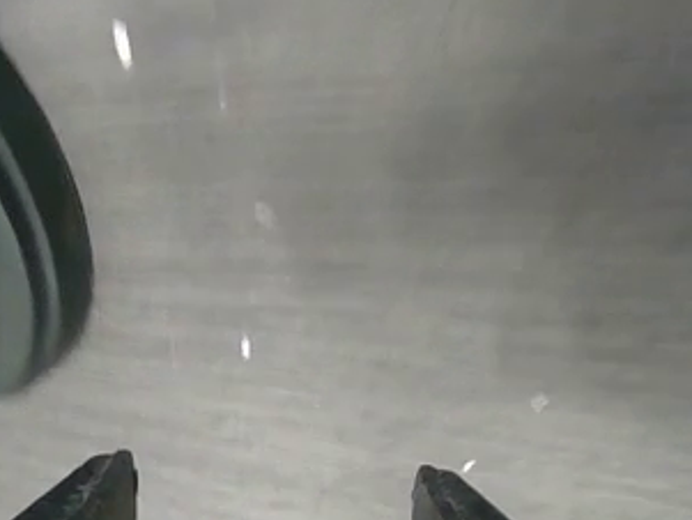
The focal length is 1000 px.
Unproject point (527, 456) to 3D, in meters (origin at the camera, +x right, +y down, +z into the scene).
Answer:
(0.032, 0.035, 0.175)

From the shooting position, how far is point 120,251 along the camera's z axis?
203mm

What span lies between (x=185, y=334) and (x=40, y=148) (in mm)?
47

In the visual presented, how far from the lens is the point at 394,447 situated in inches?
7.51

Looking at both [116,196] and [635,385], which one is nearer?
[635,385]

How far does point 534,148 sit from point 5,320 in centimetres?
12.6

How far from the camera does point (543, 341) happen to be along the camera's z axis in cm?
16.0

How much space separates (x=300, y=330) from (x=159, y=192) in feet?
0.121

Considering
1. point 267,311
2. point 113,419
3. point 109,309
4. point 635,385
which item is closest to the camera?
point 635,385

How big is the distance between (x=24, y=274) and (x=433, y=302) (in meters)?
0.087

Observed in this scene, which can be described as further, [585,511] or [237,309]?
[237,309]

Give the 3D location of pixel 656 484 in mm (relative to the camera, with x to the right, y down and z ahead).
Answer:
(51, 37, 163)

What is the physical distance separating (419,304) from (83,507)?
74mm

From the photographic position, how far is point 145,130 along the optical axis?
182 mm

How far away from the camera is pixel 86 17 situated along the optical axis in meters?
0.175

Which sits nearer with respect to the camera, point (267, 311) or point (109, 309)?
point (267, 311)

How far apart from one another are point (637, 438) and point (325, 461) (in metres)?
0.068

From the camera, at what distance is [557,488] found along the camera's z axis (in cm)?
17.4

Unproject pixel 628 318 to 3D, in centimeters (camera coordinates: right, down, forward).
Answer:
(4.2, 0.9, 15.1)

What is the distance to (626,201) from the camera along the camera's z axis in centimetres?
14.1

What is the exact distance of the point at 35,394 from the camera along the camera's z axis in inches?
9.83

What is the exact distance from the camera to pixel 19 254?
198 mm

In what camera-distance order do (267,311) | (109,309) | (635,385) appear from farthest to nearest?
(109,309), (267,311), (635,385)
